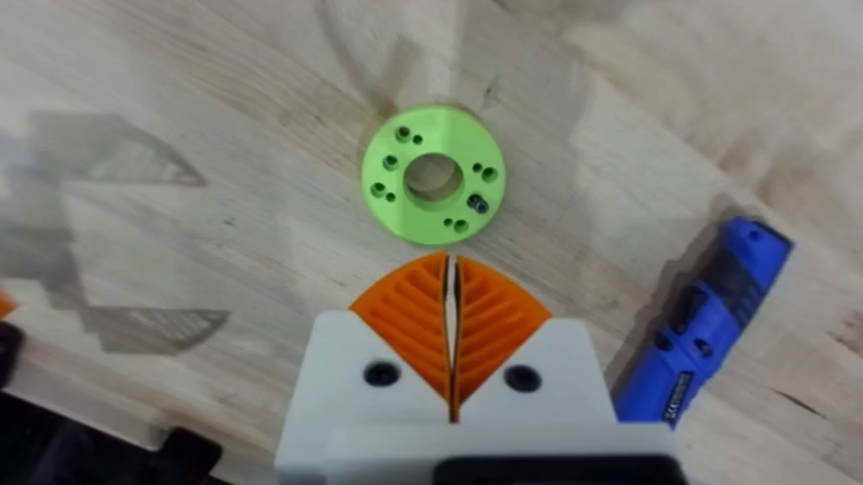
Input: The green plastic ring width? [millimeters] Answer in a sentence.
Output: Width-wise, the green plastic ring comes in at 89mm.
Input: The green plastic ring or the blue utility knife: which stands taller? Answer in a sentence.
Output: Of the green plastic ring and the blue utility knife, the blue utility knife is taller.
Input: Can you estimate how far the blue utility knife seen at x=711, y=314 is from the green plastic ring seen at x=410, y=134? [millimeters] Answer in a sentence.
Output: Measured in 3D, the distance from the green plastic ring seen at x=410, y=134 to the blue utility knife seen at x=711, y=314 is 236mm.
